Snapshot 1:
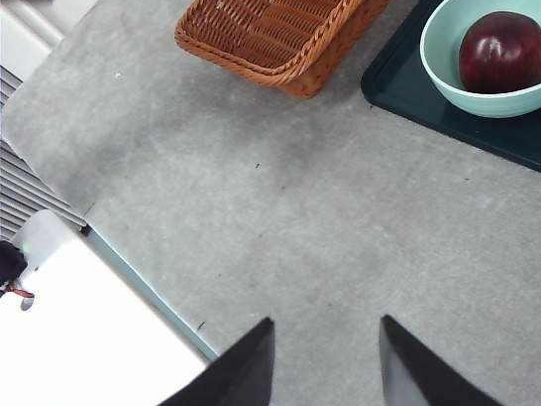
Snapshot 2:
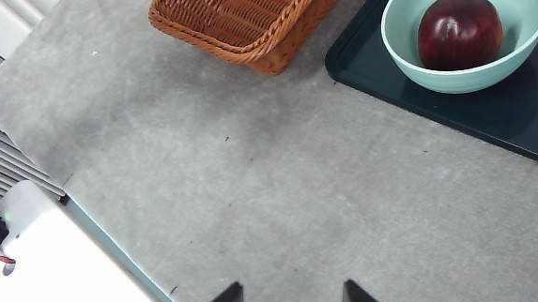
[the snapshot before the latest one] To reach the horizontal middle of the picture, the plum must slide left.
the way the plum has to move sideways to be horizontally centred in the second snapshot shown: left.
